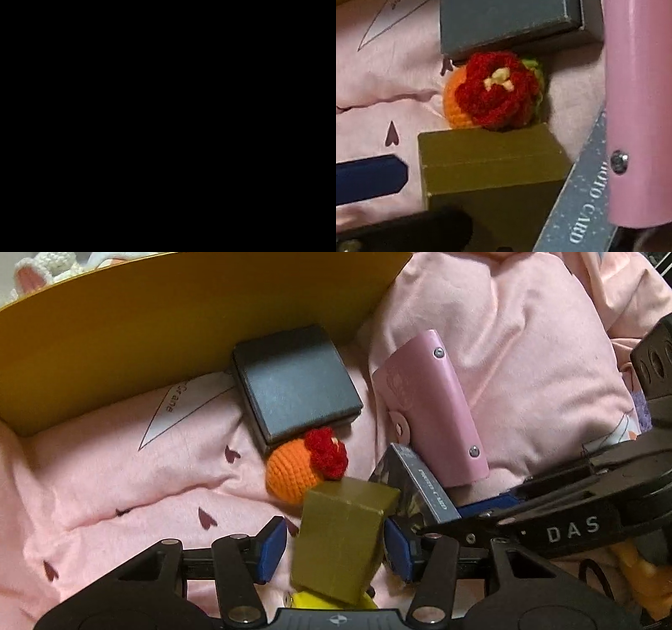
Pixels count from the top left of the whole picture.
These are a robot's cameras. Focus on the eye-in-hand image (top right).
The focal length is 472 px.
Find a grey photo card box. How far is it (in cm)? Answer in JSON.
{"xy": [577, 235], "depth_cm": 12.6}
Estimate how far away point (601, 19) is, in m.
0.217
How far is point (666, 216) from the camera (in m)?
0.115
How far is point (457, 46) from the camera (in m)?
0.219
